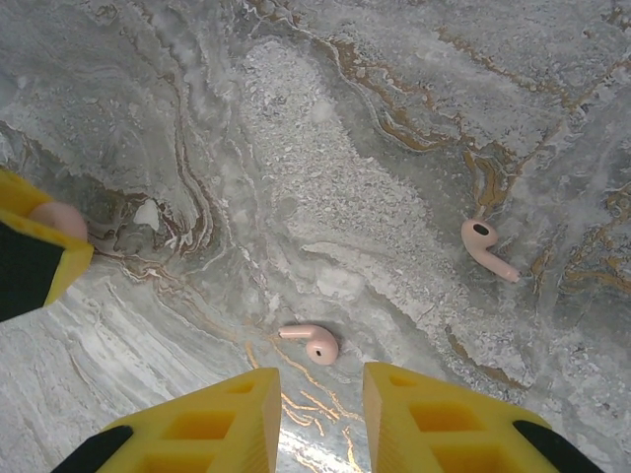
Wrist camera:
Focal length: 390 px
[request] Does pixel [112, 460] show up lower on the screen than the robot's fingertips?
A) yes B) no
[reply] A
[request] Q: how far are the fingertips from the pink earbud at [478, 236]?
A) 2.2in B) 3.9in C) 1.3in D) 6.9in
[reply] B
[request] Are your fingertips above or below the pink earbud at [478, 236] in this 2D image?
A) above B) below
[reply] B
